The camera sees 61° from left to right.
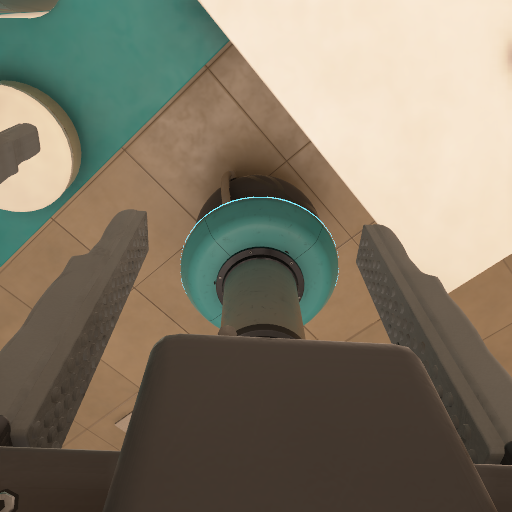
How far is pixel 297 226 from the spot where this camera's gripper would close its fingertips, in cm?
74.7

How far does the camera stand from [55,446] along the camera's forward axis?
8.6cm

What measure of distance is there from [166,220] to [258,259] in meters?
0.509

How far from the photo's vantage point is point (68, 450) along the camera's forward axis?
0.198ft

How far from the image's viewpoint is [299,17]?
33.1 cm

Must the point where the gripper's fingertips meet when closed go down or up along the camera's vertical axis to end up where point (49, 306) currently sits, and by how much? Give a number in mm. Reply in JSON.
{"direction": "down", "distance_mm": 19}

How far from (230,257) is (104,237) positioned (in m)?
0.781

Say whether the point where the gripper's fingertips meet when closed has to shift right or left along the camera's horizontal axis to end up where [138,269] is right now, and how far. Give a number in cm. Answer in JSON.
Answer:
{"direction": "left", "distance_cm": 4.1}

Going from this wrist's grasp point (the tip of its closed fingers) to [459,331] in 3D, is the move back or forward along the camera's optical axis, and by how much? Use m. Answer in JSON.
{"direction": "back", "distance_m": 0.060}

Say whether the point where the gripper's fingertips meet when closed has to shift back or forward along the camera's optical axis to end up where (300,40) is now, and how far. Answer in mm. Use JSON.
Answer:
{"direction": "forward", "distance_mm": 169}

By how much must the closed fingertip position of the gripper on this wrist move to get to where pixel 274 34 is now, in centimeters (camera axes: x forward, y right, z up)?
(16.7, 1.5, 16.3)

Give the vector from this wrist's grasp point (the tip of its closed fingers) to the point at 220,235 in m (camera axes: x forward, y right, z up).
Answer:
(0.740, -0.073, 0.035)

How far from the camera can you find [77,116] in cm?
44.0

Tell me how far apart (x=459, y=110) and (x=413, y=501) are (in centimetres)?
39.1

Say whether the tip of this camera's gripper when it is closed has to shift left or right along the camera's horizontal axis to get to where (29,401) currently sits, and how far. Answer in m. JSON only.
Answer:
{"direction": "left", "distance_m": 0.041}

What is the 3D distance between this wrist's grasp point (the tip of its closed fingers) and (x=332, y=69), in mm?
236

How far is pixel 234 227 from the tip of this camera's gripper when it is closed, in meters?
0.736

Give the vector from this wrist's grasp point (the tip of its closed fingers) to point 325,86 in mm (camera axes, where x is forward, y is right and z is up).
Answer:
(185, 57, 130)

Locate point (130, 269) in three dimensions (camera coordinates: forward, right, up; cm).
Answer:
(13.9, -4.0, -0.4)

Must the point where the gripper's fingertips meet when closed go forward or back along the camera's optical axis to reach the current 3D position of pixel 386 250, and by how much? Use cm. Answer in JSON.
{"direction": "back", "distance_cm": 2.1}
